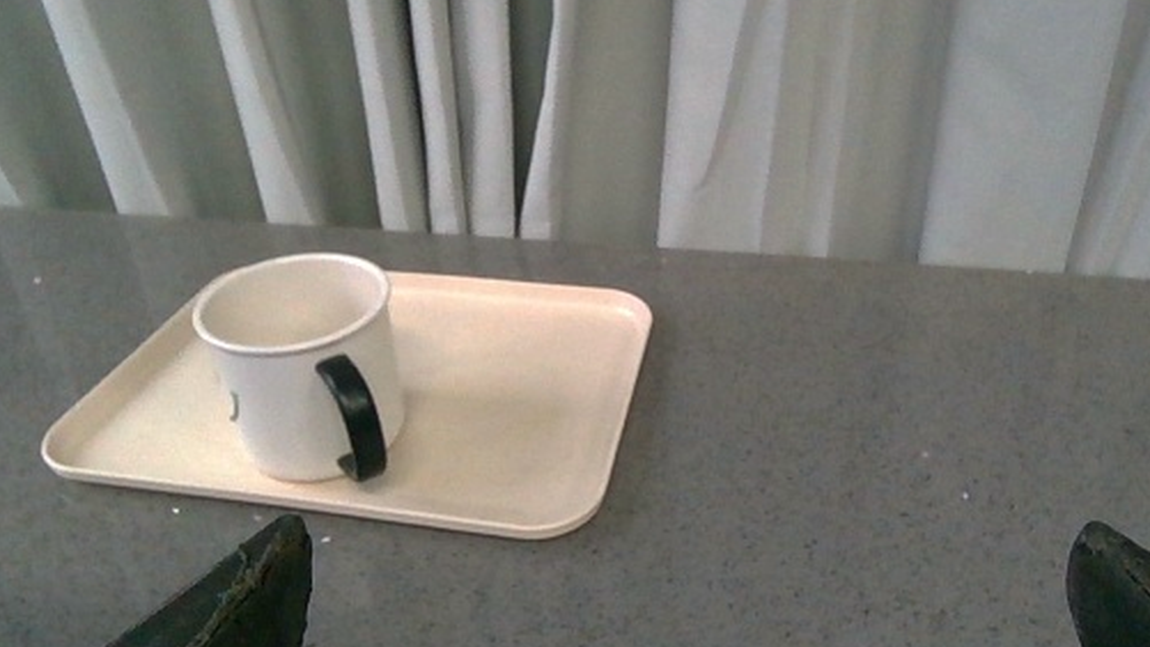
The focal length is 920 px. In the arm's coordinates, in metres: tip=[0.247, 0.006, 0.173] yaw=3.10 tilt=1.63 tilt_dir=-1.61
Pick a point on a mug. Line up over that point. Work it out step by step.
Mug: pixel (331, 347)
Where the gripper would land: below the image
Error right in the image ≈ -0.142 m
Error up in the image ≈ 0.292 m
Image right, in the arm's axes = (cos(yaw), sin(yaw)) = (cos(3.10), sin(3.10)) = (-0.999, 0.042)
Image up, in the arm's axes = (-sin(yaw), cos(yaw)) = (-0.042, -0.999)
Move = error right × image right + error up × image up = -0.142 × (-0.999, 0.042) + 0.292 × (-0.042, -0.999) = (0.130, -0.298) m
New position = tip + move = (0.247, 0.006) + (0.130, -0.298) = (0.377, -0.292) m
Length of the move = √(0.130² + (-0.298)²) = 0.325 m
Lined up to begin with (within 0.02 m)? 0.325 ≥ 0.02, so no
